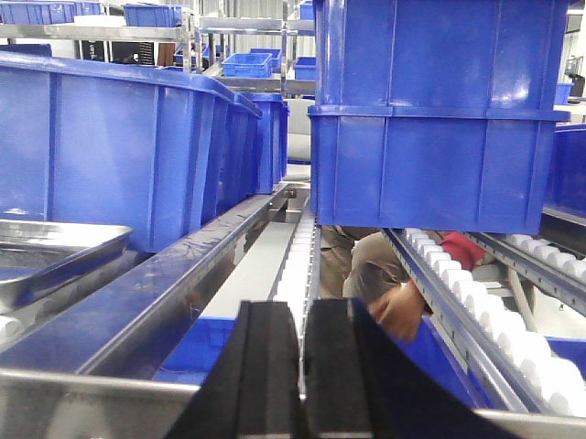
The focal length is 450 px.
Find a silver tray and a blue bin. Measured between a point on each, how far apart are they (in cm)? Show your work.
Silver tray: pixel (43, 255), depth ≈ 40.7 cm
Blue bin: pixel (108, 144), depth ≈ 40.8 cm
Difference across the image ≈ 11.5 cm
Depth difference = 40.8 - 40.7 = 0.1 cm
Distance = sqrt(difference across the image^2 + depth difference^2) = sqrt(11.5^2 + 0.1^2) = 11.5 cm
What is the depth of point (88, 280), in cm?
37.1
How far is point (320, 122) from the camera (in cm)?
62.1
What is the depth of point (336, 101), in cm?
61.5
